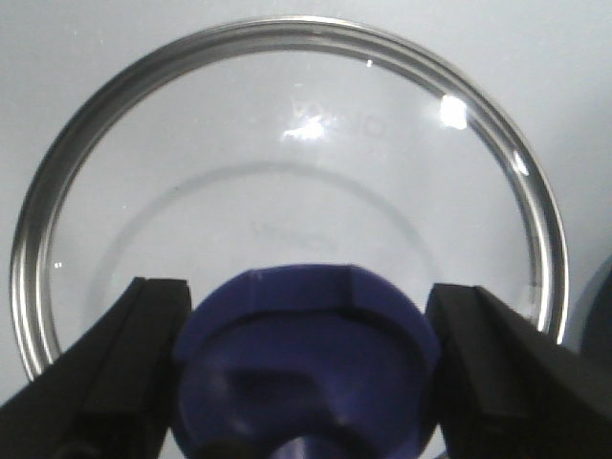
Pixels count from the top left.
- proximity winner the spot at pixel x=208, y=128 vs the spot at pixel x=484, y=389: The spot at pixel x=484, y=389
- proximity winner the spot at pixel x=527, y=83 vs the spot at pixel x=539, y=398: The spot at pixel x=539, y=398
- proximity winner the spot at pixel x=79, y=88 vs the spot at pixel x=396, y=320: The spot at pixel x=396, y=320
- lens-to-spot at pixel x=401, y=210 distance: 9 inches
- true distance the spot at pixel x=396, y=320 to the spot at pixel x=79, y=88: 7 inches
